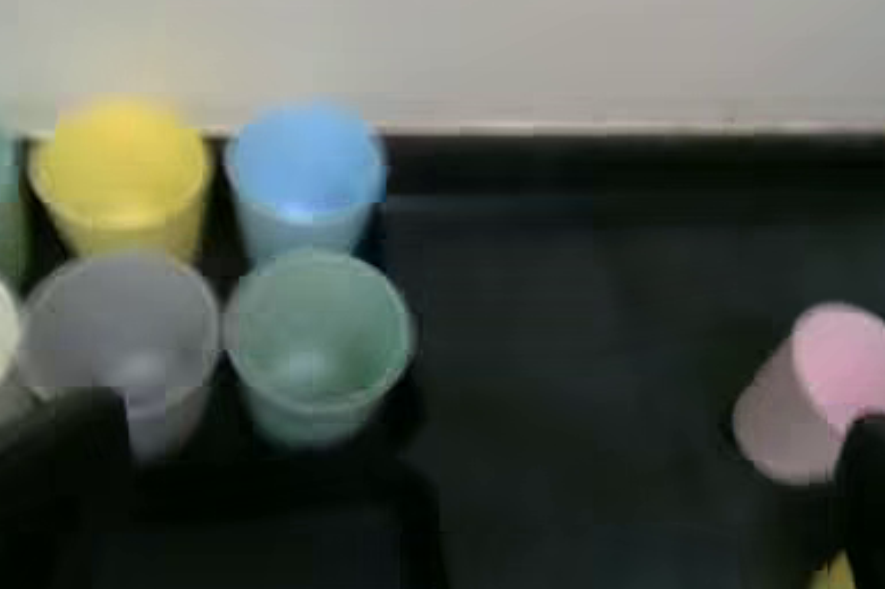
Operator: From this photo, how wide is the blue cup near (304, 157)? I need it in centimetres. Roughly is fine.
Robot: 8 cm.
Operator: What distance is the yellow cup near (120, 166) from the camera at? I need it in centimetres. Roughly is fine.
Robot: 38 cm.
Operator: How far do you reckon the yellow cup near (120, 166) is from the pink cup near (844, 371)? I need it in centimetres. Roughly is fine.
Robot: 39 cm.
